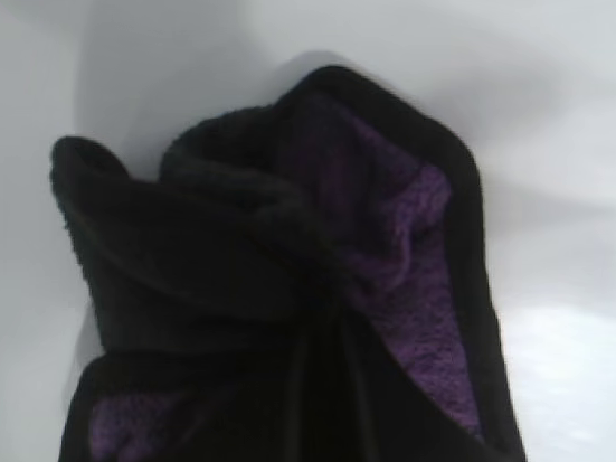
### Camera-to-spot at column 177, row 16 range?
The spot at column 177, row 16 sits about 0.132 m away.

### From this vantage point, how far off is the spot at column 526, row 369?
It's 0.142 m away.

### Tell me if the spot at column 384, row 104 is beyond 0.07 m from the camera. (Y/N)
Y

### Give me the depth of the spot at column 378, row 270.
Its depth is about 0.132 m.

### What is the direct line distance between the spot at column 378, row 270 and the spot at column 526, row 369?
Straight line: 0.046 m.

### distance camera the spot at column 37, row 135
Its depth is about 0.144 m.

